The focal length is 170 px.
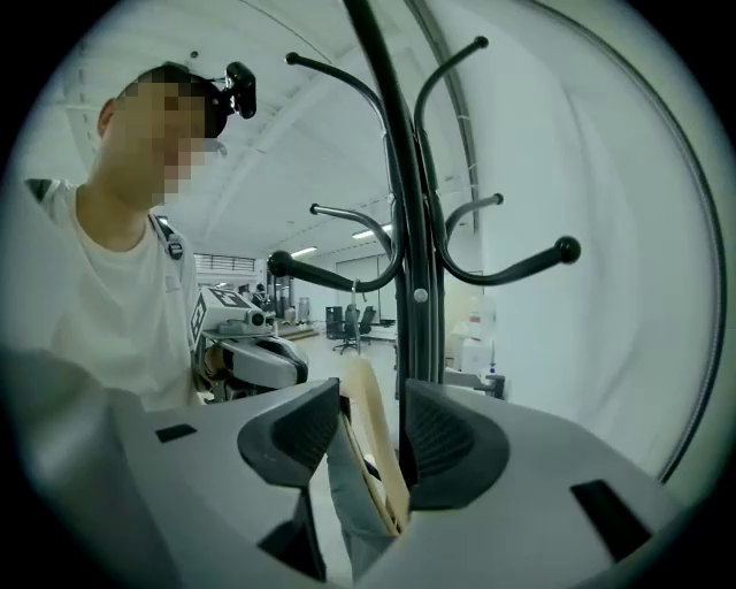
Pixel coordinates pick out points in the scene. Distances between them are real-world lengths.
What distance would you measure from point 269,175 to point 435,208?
247.1cm

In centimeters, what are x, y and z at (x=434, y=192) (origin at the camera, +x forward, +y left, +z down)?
(14.9, -6.2, -9.8)

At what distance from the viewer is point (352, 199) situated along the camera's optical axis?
2.58 m

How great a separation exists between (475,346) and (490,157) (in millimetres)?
1504

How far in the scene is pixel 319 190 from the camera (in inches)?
88.09

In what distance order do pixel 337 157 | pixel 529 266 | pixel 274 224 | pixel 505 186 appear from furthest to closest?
pixel 274 224 → pixel 337 157 → pixel 505 186 → pixel 529 266

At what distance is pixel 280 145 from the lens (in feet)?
4.28

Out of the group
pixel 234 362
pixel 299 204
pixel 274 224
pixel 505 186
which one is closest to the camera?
pixel 234 362

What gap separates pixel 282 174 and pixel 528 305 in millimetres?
2570

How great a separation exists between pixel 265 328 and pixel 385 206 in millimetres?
2796

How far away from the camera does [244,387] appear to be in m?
0.16

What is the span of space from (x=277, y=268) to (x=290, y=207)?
3149 mm

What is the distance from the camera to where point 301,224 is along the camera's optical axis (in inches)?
132.05

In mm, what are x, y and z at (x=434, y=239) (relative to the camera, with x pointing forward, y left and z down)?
(147, -58, -48)

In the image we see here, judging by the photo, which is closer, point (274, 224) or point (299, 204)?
point (299, 204)

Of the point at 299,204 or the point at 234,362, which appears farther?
the point at 299,204

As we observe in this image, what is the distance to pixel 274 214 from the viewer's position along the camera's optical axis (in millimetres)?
2729

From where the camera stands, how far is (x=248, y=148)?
1188mm

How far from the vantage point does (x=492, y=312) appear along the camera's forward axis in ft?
4.56

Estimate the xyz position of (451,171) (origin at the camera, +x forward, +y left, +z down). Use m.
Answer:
(1.853, -1.050, -1.570)

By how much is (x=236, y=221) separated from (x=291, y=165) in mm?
1887

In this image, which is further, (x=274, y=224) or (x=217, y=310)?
(x=274, y=224)

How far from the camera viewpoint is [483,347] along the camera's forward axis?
1.38 m
